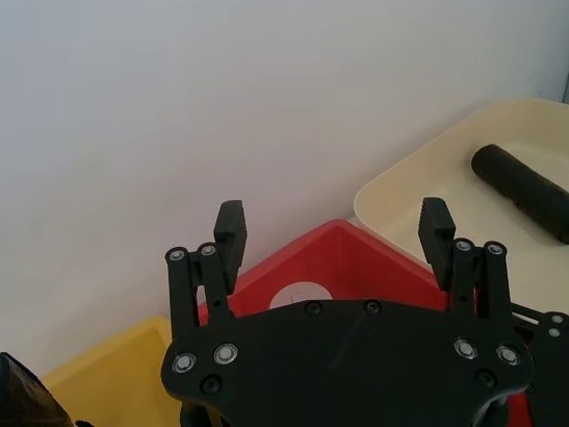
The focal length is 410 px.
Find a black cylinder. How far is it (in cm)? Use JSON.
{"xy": [566, 218], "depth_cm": 42.4}
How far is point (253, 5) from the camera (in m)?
0.330
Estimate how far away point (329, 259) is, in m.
0.412
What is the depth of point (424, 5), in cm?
44.1
